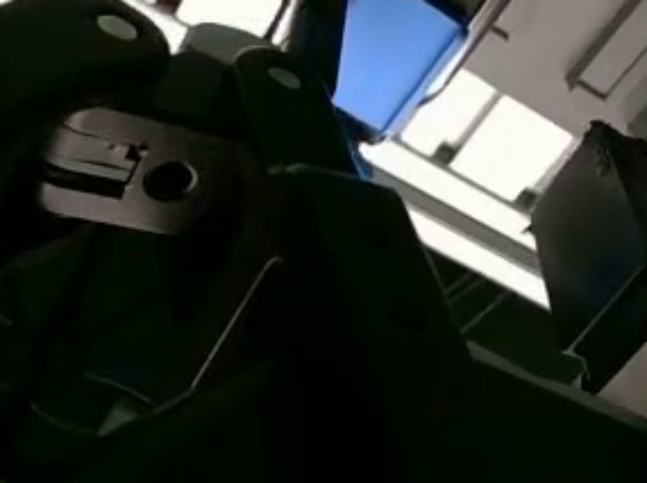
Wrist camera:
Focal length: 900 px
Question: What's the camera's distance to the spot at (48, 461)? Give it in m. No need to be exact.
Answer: 0.07

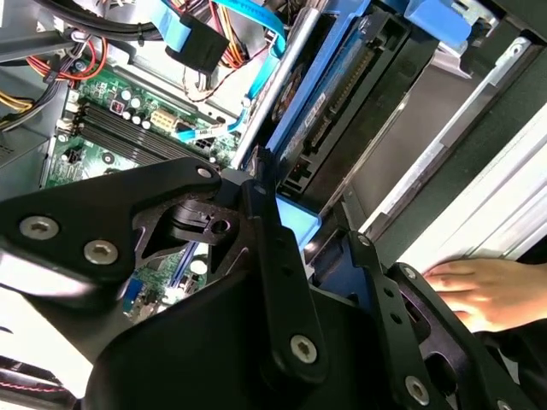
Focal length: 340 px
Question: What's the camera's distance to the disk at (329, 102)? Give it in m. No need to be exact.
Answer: 0.13

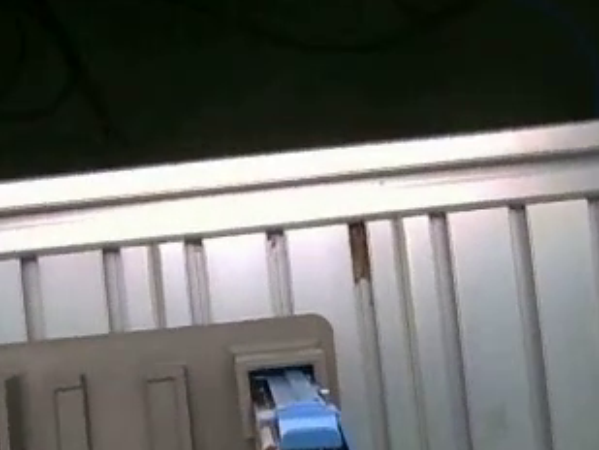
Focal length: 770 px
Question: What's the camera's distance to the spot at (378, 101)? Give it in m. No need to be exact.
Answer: 1.22

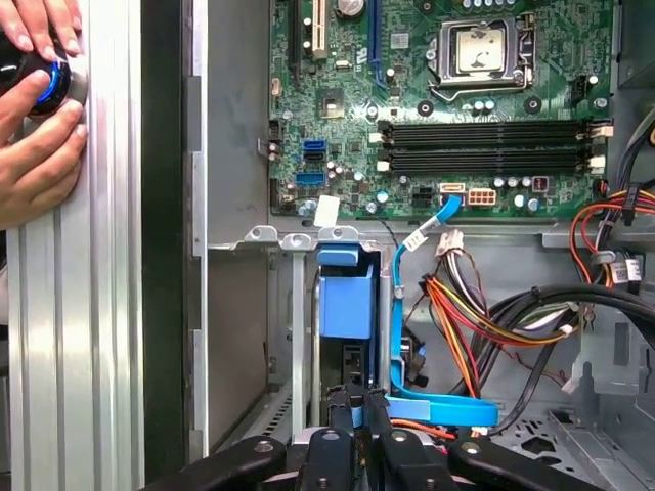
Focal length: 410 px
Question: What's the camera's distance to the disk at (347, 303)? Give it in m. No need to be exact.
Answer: 0.17

